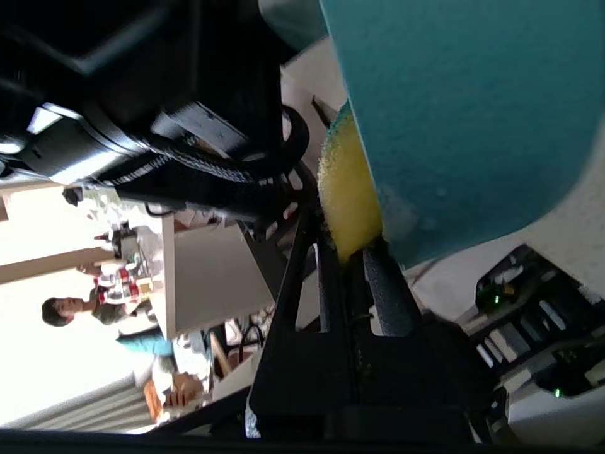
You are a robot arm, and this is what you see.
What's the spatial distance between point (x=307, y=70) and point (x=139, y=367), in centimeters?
About 427.2 cm, straight-line.

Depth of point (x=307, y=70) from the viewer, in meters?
0.495 m.

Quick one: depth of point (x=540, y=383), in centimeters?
102.1 cm, roughly.

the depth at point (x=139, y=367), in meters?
Depth: 4.084 m.

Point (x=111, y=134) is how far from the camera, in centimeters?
It's 17.8 cm away.

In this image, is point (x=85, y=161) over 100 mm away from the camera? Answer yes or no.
yes

